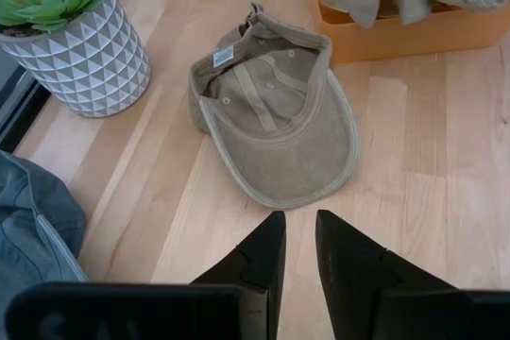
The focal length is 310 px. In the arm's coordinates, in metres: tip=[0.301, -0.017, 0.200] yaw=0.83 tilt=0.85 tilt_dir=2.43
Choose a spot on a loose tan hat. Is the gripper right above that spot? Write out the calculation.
Loose tan hat: at (277, 119)
Going straight down, the gripper lands at: (285, 298)
Offset right in the picture: about -0.002 m
Offset up in the picture: about 0.204 m
Picture right, in the arm's axes = (cos(yaw), sin(yaw)) = (cos(0.83), sin(0.83)) = (0.675, 0.738)
Picture up, in the arm's axes = (-sin(yaw), cos(yaw)) = (-0.738, 0.675)
Move = offset right * picture right + offset up * picture up = -0.002 * (0.675, 0.738) + 0.204 * (-0.738, 0.675) = (-0.152, 0.136) m
Target = tip + move = (0.301, -0.017) + (-0.152, 0.136) = (0.149, 0.119) m
Distance to move = sqrt((-0.152)^2 + 0.136^2) = 0.204 m
Lined up (within 0.02 m)? 0.204 >= 0.02, so no
